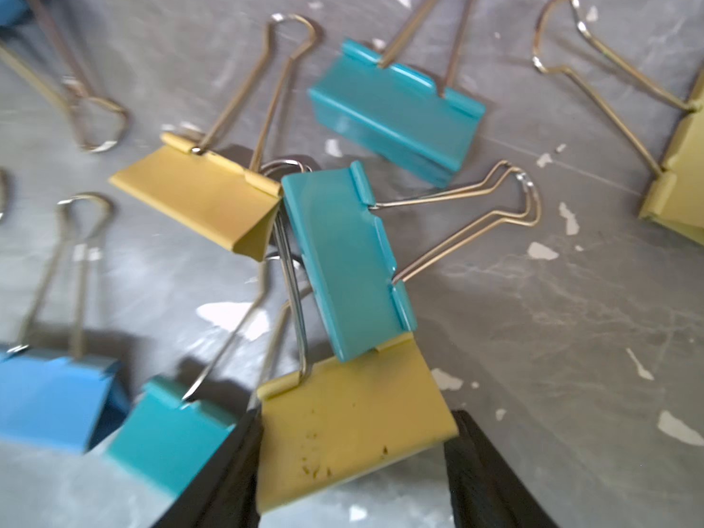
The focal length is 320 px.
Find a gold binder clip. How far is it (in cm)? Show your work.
Location: (213, 195)
Endpoints: (183, 224), (301, 16)
Apparent span = √((301 − 183)² + (224 − 16)²) = 239 px
Actual span ≈ 8.2 cm
Depth = focal length × actual span / apparent span = 320 × 8.2 / 239 = 11.0 cm
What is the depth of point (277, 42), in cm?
11.8
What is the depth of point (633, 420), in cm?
10.9
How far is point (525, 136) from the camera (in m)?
0.112
